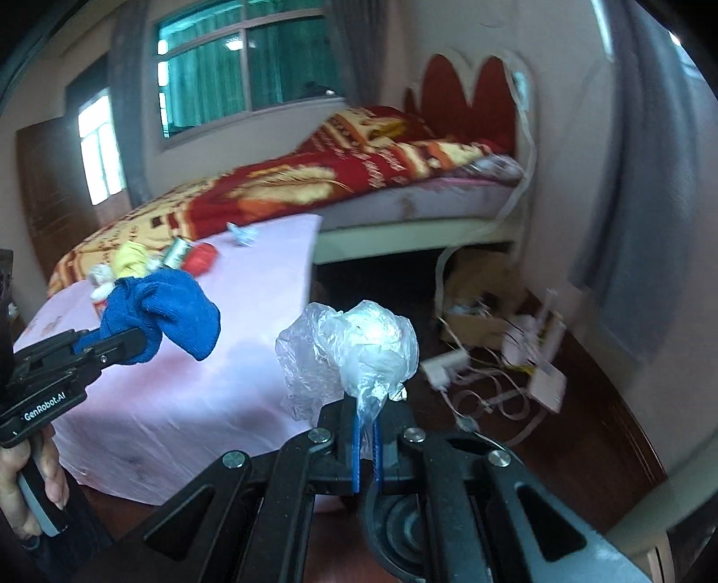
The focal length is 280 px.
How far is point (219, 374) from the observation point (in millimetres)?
243

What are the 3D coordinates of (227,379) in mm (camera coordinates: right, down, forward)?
(-131, 68, 239)

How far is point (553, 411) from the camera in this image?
57.3 centimetres

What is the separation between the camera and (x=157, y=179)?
5.399 ft

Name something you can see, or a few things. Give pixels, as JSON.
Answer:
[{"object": "crumpled clear plastic bag", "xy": [354, 350]}]

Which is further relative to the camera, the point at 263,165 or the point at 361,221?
the point at 263,165

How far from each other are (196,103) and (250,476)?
2606mm

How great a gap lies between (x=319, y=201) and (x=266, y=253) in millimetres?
271

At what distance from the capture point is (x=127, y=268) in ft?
0.988

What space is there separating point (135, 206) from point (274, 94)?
1454mm

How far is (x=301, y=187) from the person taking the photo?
2.160 feet

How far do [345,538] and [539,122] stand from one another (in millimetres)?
1262

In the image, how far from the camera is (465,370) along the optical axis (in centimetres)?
75.1

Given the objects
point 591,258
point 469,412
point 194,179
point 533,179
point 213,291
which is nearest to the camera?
point 213,291

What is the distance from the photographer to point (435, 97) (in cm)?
112.3

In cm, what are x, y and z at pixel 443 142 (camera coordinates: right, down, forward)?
(25.5, -52.6, 72.8)

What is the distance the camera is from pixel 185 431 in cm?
23.4

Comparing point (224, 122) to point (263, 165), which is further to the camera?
point (224, 122)
